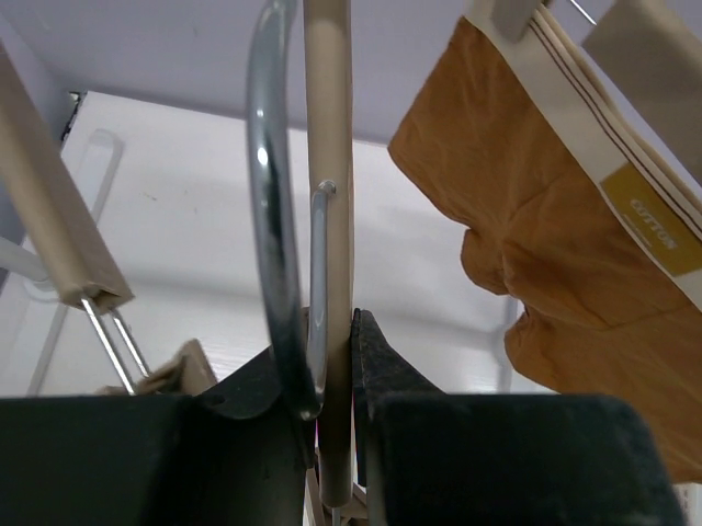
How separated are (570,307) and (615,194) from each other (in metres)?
0.09

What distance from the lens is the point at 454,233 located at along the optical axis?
1.774 ft

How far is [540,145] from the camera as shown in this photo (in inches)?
9.09

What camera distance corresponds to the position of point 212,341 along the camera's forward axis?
48.1cm

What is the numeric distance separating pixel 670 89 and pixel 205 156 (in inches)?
19.67

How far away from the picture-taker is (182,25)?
0.45 metres

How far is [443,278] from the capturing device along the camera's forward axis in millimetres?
523

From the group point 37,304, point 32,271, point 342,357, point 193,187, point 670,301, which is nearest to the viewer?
point 342,357

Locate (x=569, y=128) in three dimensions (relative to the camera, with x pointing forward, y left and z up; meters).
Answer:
(0.206, -0.104, 0.068)

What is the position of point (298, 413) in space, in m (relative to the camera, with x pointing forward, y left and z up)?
(0.081, 0.010, -0.027)

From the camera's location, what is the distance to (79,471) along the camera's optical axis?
3.1 cm

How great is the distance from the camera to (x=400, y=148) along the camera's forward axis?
34.6cm

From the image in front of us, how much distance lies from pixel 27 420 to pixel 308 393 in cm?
5.1

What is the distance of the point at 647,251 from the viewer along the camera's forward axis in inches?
8.12

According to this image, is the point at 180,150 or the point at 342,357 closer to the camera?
the point at 342,357

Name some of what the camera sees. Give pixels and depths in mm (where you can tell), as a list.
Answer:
- chrome hook (268, 196): 69 mm
- beige hanger rod (329, 166)

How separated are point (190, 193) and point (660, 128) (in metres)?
0.49

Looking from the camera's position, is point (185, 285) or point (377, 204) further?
point (377, 204)
